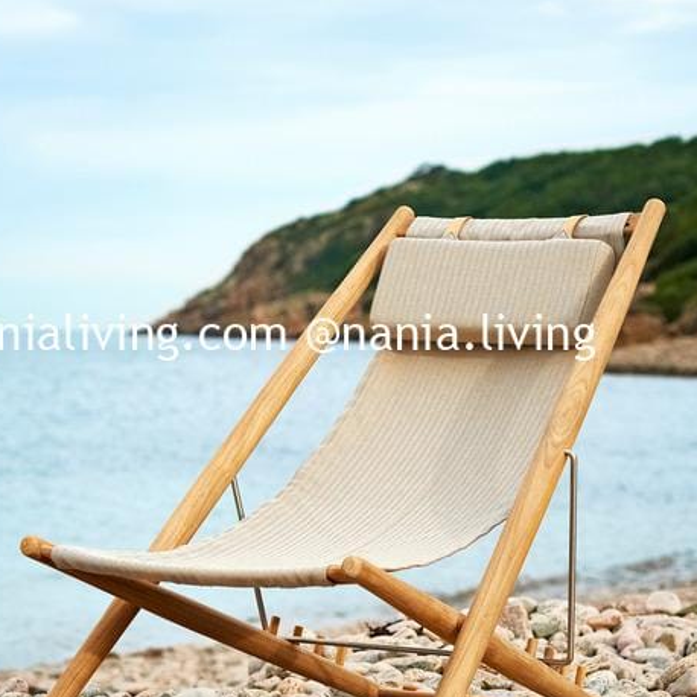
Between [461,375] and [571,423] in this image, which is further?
[461,375]

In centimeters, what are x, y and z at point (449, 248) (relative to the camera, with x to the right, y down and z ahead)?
(26, -26, 408)

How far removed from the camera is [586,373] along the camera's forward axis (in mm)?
3397

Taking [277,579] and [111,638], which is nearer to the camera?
[277,579]

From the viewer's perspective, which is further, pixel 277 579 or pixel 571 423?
pixel 571 423

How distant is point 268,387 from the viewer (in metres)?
3.68

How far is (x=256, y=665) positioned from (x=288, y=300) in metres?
60.2

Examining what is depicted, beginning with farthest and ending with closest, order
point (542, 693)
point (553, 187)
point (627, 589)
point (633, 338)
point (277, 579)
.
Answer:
1. point (553, 187)
2. point (633, 338)
3. point (627, 589)
4. point (542, 693)
5. point (277, 579)

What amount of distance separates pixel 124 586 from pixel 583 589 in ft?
21.5

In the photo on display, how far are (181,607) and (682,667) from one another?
1488 millimetres

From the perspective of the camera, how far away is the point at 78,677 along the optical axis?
3275 mm

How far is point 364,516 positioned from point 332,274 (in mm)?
69183

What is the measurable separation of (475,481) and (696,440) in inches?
638

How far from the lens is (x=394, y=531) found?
3.43 m

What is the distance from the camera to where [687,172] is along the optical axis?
74649 millimetres

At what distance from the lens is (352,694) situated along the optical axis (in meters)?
3.68

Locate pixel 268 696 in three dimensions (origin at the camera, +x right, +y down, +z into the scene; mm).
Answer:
(-205, 890, 3989)

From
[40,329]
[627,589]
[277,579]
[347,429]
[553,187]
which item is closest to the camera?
[277,579]

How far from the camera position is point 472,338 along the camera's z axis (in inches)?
155

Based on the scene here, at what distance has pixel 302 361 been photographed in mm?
3849

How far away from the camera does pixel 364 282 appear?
13.0 ft

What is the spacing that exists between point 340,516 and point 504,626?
1435mm

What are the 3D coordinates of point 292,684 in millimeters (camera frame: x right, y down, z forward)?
(-149, 895, 4160)
